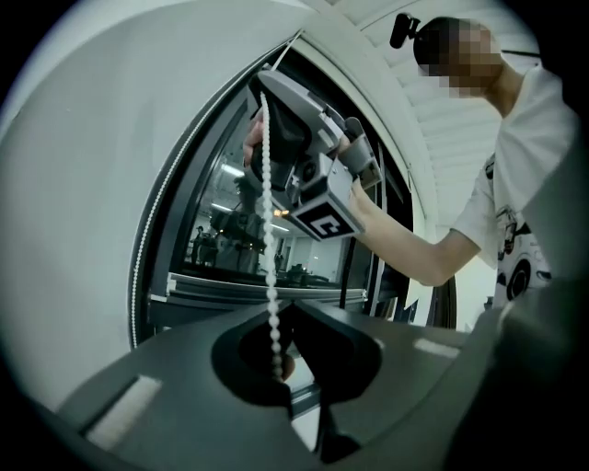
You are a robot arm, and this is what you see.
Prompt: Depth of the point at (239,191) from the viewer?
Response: about 31.4 cm

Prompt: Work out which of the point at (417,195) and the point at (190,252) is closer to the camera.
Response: the point at (190,252)

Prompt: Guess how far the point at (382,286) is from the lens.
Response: about 119.0 cm

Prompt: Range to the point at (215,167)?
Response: about 27.7 cm

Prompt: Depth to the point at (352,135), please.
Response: about 13.8 cm

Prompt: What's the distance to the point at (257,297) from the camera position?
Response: about 30.8 cm

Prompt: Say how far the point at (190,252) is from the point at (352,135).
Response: about 33.9 cm

